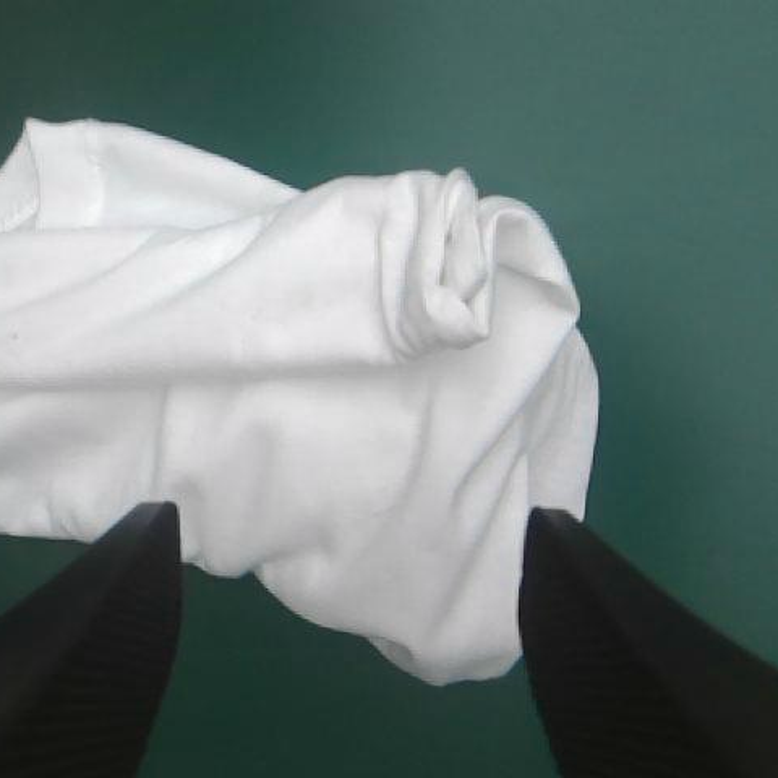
Compute the up-down displacement of the teal-green cover at (x=701, y=162) from the gripper's pointing axis in the gripper's own frame. Answer: Up: 4.2 centimeters
Lateral offset, tool tip to the teal-green cover at (x=701, y=162)? Answer: Right: 10.3 centimeters
Is the ribbed neckline at (x=12, y=203) within a radius of 32 centimeters around the gripper fingertips? (yes/no) Answer: Yes
What forward distance along the approach axis separates the fingertips from the teal-green cover at (x=701, y=162)? Answer: 13.6 centimeters
